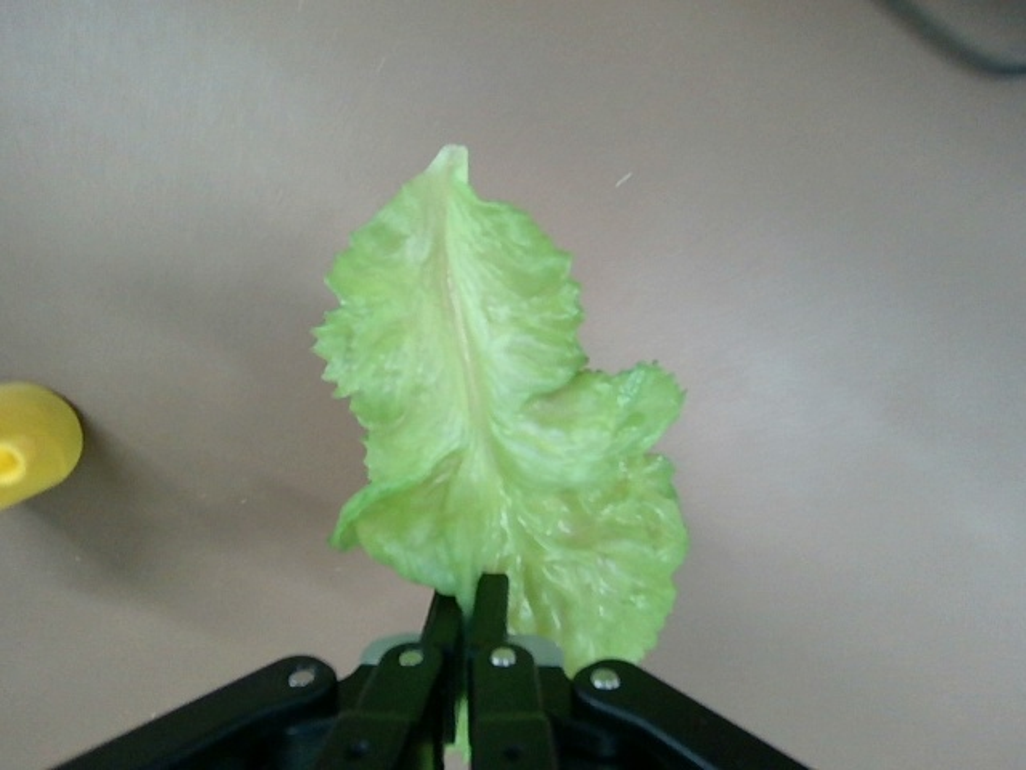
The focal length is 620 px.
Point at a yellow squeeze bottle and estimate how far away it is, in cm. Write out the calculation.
Position in the image: (40, 432)
Edge pixels: (41, 387), (41, 490)
Size in pixels = 490 - 387 = 103 px
Real size ≈ 4.3 cm
Depth = focal length * real size / size in pixels = 620 * 4.3 / 103 = 25.9 cm
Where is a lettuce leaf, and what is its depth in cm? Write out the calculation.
Position in the image: (510, 464)
Edge pixels: (329, 274), (665, 620)
Size in pixels = sqrt((665 - 329)^2 + (620 - 274)^2) = 482 px
Real size ≈ 12.0 cm
Depth = focal length * real size / size in pixels = 620 * 12.0 / 482 = 15.4 cm
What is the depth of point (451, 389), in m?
0.14
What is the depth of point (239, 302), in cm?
27.1
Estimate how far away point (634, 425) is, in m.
0.15
